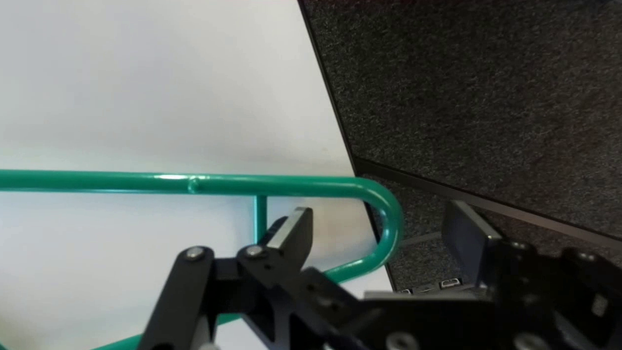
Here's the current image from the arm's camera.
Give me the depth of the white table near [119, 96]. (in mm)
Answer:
approximately 134 mm
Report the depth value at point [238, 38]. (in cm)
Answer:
approximately 12.5 cm
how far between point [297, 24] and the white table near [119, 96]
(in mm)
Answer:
approximately 76 mm
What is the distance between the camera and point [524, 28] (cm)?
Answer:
approximately 79.9 cm
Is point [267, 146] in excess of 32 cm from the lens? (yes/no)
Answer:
no
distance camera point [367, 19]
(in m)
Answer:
approximately 0.804 m
